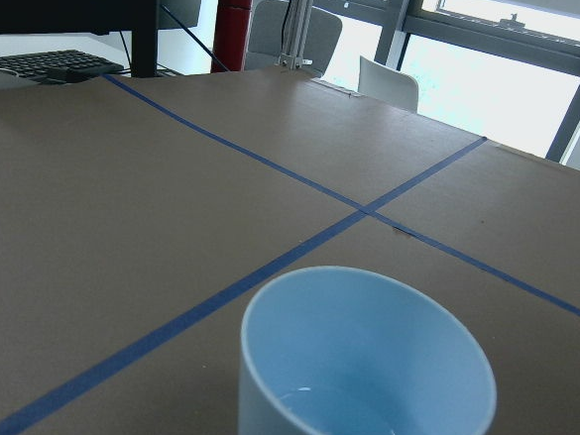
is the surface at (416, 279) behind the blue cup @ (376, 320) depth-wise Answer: yes
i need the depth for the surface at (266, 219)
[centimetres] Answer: Looks like 36.6 cm.
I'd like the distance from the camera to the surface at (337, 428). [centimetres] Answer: Somewhere near 18.7 cm.
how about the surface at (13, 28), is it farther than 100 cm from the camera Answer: no
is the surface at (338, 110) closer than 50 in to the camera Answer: yes
